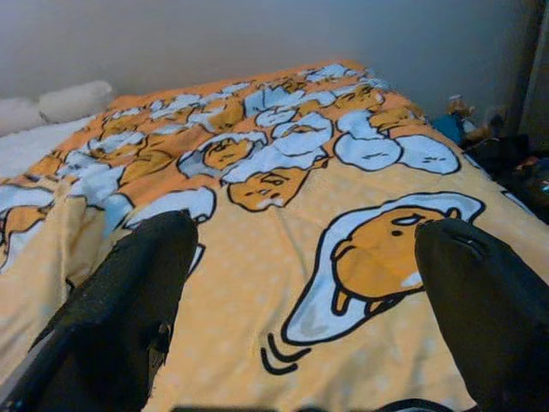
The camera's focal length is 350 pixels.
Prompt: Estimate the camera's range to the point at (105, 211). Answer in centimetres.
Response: 54.5 cm

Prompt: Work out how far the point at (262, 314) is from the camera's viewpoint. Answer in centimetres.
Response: 34.2 cm

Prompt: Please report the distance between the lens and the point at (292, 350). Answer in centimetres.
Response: 30.9 cm

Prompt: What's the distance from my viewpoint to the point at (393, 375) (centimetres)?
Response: 28.0 cm

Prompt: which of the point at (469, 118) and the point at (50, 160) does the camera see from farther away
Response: The point at (469, 118)

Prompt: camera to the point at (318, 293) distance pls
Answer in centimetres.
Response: 34.8 cm

